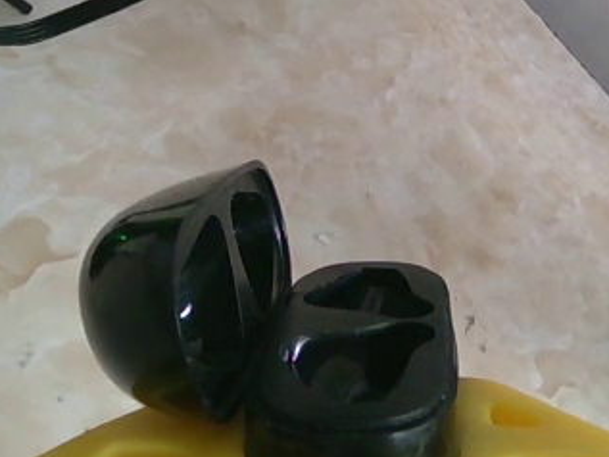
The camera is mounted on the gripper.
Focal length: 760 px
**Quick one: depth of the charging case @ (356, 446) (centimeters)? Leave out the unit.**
6.5

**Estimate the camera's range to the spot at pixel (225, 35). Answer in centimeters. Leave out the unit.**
46.4

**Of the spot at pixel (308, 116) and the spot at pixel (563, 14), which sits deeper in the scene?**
spot at pixel (563, 14)

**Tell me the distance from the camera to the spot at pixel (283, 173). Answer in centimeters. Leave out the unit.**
42.6

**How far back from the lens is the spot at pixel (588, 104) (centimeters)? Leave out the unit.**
68.3

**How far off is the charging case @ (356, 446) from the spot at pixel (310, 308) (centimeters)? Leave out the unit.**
2.3

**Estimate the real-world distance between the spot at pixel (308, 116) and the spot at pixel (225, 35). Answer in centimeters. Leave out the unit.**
7.2

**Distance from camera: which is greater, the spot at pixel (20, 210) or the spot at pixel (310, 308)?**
spot at pixel (20, 210)

